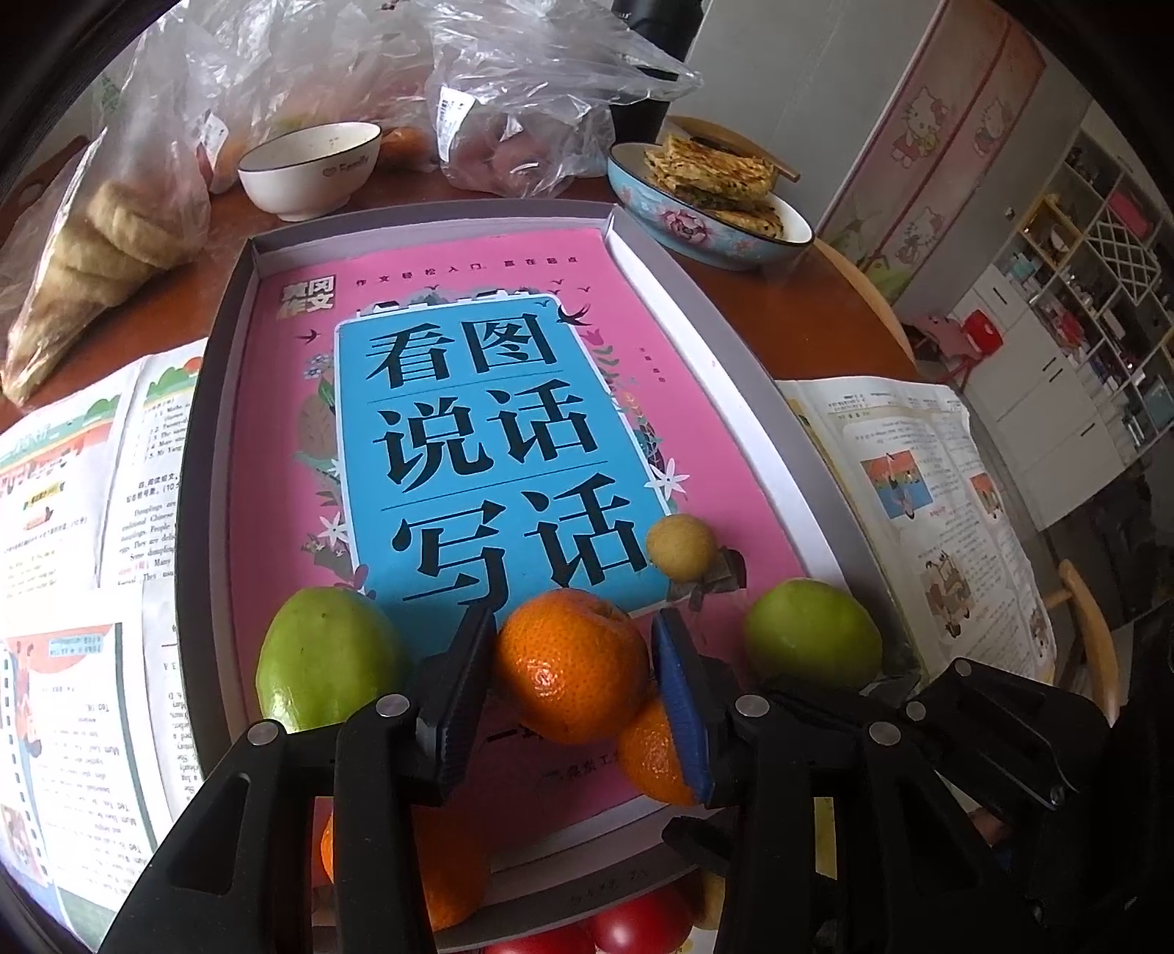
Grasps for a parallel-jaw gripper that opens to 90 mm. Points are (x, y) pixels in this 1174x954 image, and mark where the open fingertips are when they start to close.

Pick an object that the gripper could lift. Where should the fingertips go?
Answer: [[631, 610], [706, 510]]

